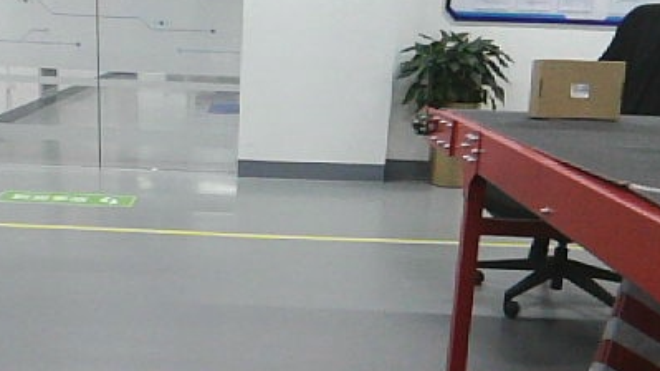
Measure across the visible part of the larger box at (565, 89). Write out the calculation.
True size ~ 23.3 cm
Edges: (532, 88), (621, 91)
Size in pixels = sqrt((621 - 532)**2 + (91 - 88)**2) = 89 px
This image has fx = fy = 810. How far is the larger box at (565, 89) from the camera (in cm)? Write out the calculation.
Distance = focal length * true size / size in pixels = 810 * 23.3 / 89 = 212.1 cm
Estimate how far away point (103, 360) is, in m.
2.439
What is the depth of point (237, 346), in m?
2.566
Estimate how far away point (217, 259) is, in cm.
348.2
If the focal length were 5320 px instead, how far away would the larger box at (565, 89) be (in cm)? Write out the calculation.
Distance = focal length * true size / size in pixels = 5320 * 23.3 / 89 = 1392.8 cm
